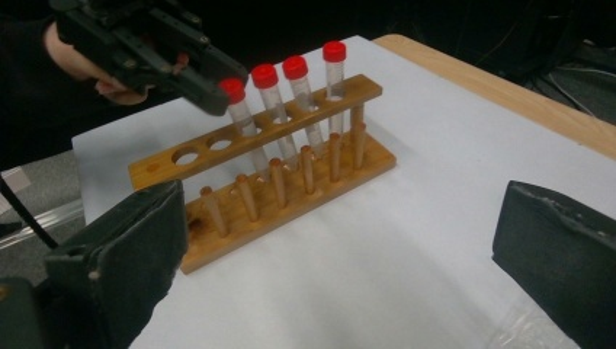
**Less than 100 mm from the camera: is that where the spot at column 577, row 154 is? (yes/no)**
no

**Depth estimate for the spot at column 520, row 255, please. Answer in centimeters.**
The distance between the lens and the spot at column 520, row 255 is 8 cm.

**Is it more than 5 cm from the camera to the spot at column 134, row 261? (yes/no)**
yes

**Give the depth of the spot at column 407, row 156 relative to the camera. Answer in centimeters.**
The spot at column 407, row 156 is at a depth of 36 cm.

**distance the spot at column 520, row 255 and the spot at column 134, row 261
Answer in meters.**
Between the spot at column 520, row 255 and the spot at column 134, row 261, the distance is 0.09 m.

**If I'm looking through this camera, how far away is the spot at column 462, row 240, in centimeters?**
From the lens, the spot at column 462, row 240 is about 28 cm away.

